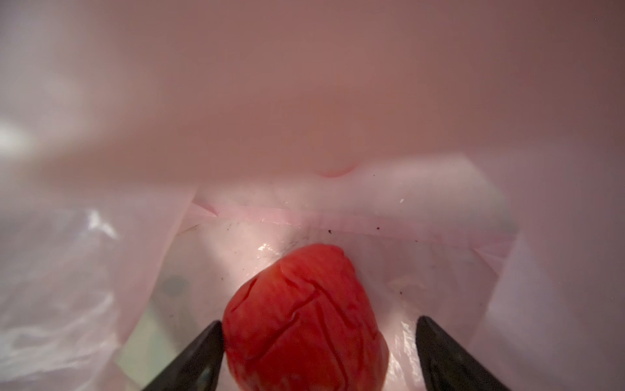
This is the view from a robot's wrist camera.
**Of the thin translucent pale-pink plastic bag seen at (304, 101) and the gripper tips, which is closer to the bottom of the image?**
The gripper tips.

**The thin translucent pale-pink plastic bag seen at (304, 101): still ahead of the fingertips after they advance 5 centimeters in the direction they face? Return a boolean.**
True

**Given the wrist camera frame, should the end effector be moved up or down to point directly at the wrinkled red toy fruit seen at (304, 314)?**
Up.

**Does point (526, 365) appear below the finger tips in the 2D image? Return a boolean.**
True.

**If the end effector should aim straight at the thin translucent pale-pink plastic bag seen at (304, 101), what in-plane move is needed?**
0.6 centimeters to the left, 7.9 centimeters up.

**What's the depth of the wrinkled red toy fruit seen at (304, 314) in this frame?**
About 8.6 centimeters.

